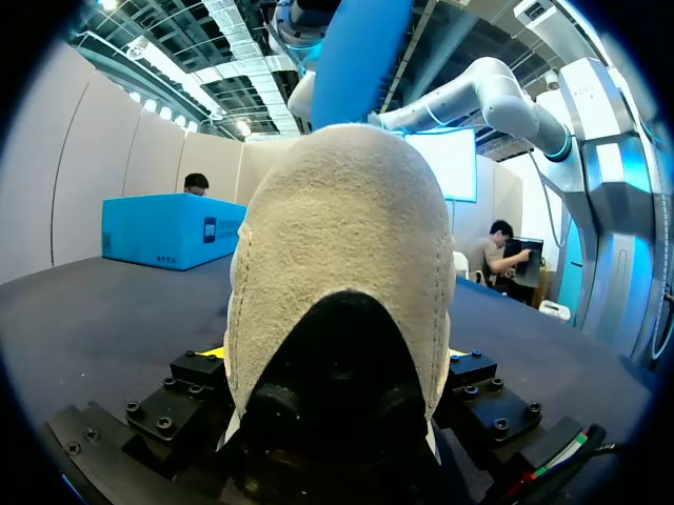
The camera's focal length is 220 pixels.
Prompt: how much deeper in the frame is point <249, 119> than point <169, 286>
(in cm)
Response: 520.2 centimetres

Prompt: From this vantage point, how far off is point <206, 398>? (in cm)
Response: 6.1 centimetres

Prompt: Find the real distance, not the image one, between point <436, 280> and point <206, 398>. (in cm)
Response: 9.5 centimetres

